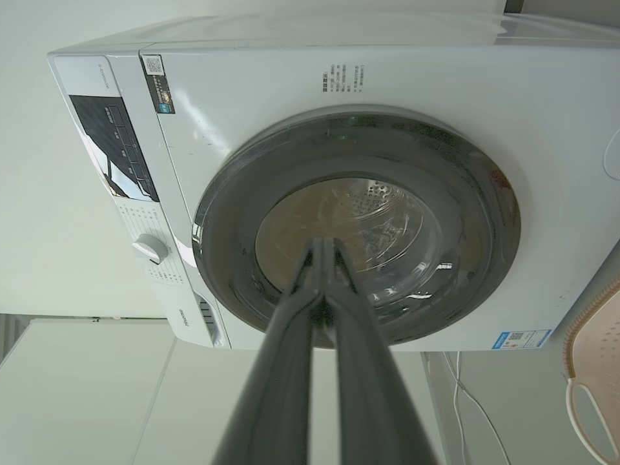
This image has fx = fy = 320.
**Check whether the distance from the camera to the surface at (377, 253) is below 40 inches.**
Yes.

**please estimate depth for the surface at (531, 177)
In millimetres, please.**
The depth of the surface at (531, 177) is 429 millimetres.

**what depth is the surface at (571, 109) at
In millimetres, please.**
The camera sees the surface at (571, 109) at a depth of 372 millimetres.

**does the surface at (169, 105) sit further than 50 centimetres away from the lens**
No.

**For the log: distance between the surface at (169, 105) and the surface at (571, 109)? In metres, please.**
The vector from the surface at (169, 105) to the surface at (571, 109) has a length of 0.493 metres.

